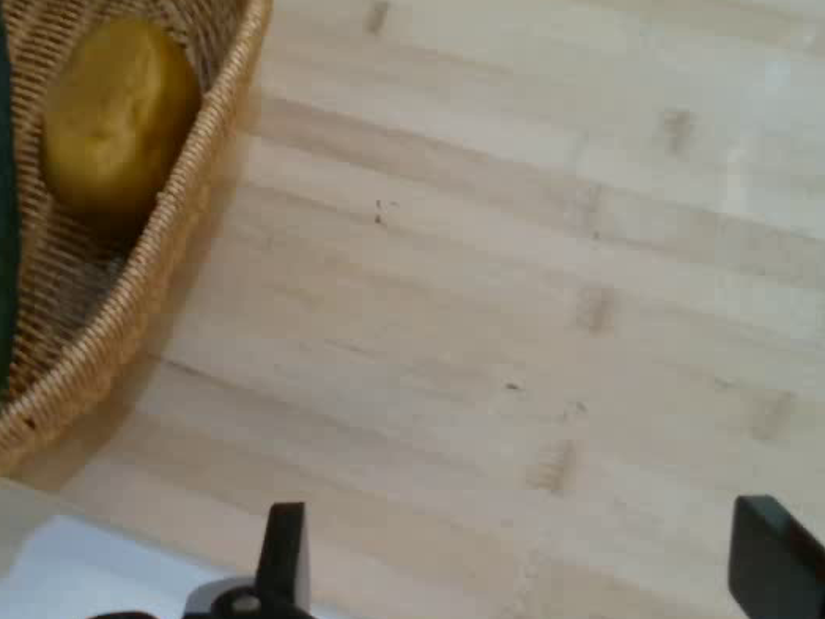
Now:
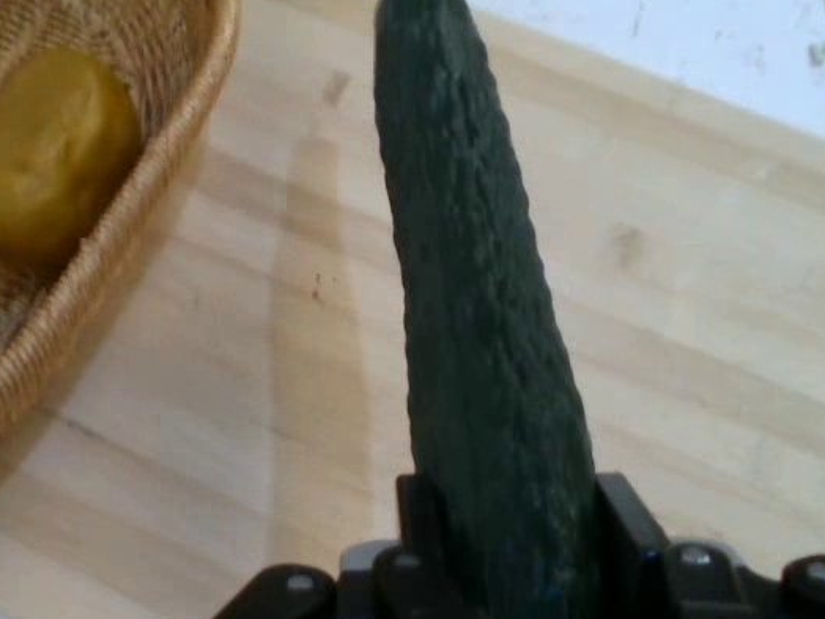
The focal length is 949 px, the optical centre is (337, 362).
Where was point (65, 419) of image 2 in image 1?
[168, 361]
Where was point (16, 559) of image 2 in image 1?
[142, 485]
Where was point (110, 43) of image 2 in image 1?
[163, 7]
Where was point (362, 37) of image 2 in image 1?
out of view
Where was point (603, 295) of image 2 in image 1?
[656, 181]
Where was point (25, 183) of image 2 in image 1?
[103, 152]
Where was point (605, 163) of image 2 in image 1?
[648, 50]
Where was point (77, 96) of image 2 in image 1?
[138, 65]
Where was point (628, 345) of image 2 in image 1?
[685, 227]
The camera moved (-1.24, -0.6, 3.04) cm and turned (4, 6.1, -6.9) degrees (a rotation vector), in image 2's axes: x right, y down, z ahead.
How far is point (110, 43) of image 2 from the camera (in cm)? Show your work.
In image 1: (163, 7)
Lens distortion: small
Without the rotation = (163, 7) rotated by (-4, -6.1, 6.9) degrees = (102, 49)
Shift in x = 102 - 110 = -8 px, too small to triangulate
Estimated depth ≈ 43.9 cm
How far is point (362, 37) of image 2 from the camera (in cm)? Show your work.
In image 1: out of view, so can't triangulate
Estimated depth ≈ 46.3 cm
